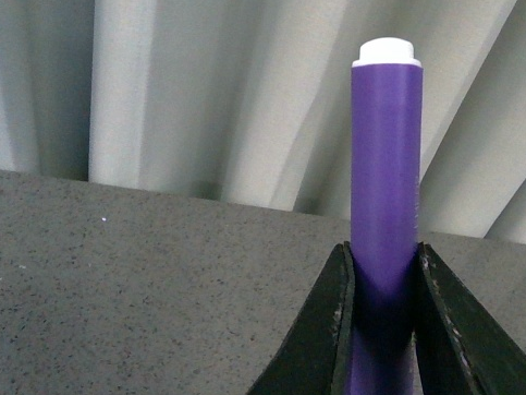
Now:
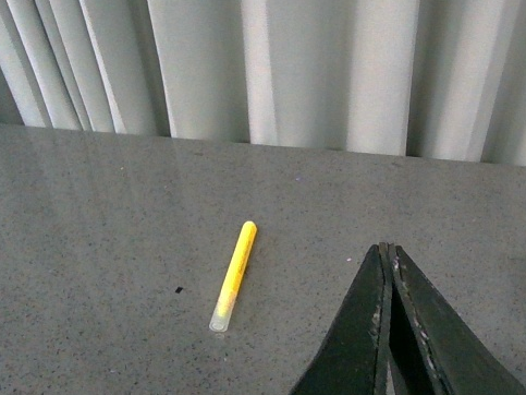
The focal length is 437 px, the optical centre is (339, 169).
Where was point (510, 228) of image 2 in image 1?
[131, 327]
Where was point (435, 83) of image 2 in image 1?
[80, 58]
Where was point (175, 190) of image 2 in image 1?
out of view
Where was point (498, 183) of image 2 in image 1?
[165, 234]
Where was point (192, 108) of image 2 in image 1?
out of view
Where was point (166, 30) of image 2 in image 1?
out of view
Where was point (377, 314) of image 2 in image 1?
on the gripper
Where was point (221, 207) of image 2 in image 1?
out of view
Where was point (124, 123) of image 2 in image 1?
out of view
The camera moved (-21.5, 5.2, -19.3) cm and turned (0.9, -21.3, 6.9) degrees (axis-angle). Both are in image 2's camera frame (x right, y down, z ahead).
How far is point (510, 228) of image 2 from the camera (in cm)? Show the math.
Match in image 1: (131, 327)
Lens distortion: small
Without the rotation = (131, 327) rotated by (-0.9, 21.3, -6.9) degrees = (325, 333)
Parallax in x = 325 − 510 = -185 px
Pixels from centre = 325 − 339 = -14 px
Depth = (focal length × move right − pixels from centre × move ahead) ÷ parallax = (437 × (-21.5) − (-14) × (-19.3)) ÷ (-185) = (-9395.5 − 270.2) ÷ (-185) = -9665.7 ÷ (-185) = 52.2 cm
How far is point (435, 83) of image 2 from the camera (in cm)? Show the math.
Match in image 1: (80, 58)
Lens distortion: small
Without the rotation = (80, 58) rotated by (-0.9, 21.3, -6.9) degrees = (258, 98)
Parallax in x = 258 − 435 = -177 px
Pixels from centre = 258 − 339 = -81 px
Depth = (focal length × move right − pixels from centre × move ahead) ÷ parallax = (437 × (-21.5) − (-81) × (-19.3)) ÷ (-177) = (-9395.5 − 1563.3) ÷ (-177) = -10958.8 ÷ (-177) = 61.9 cm
